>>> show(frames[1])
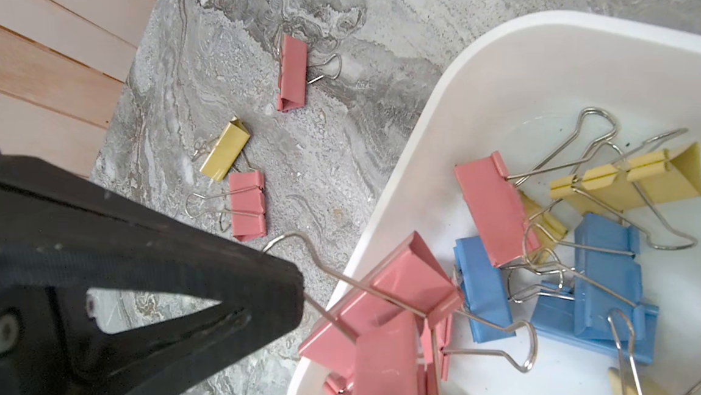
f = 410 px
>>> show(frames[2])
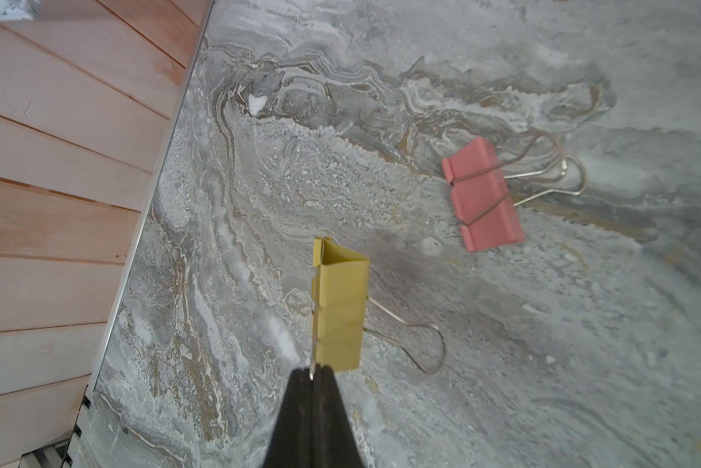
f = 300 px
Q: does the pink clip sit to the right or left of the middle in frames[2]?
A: right
